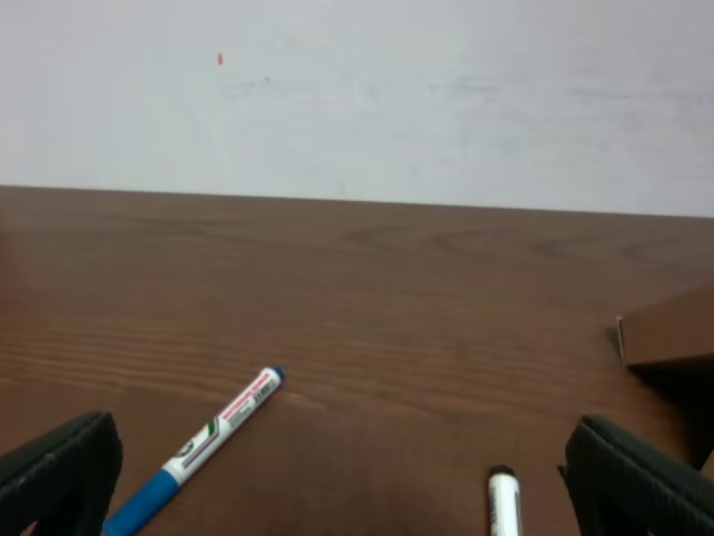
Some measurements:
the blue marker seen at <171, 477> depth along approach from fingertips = 0.116 meters.
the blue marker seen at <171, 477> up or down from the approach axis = Down.
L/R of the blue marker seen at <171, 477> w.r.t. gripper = Left.
